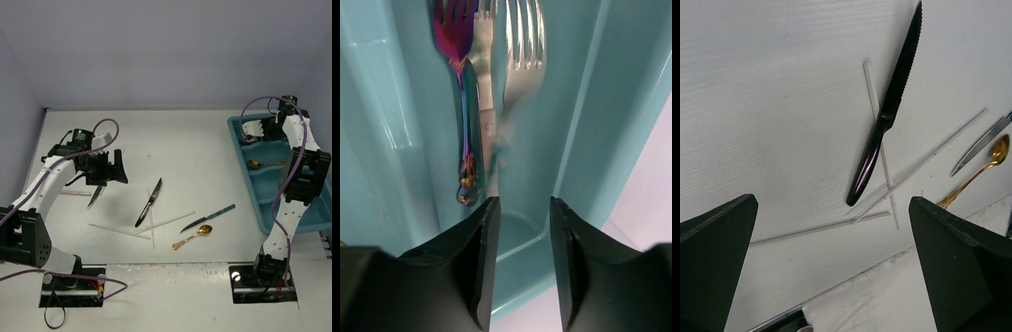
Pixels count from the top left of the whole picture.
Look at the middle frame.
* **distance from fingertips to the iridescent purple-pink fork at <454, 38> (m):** 0.095
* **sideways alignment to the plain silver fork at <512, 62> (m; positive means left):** 0.008
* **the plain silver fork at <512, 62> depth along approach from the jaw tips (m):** 0.079
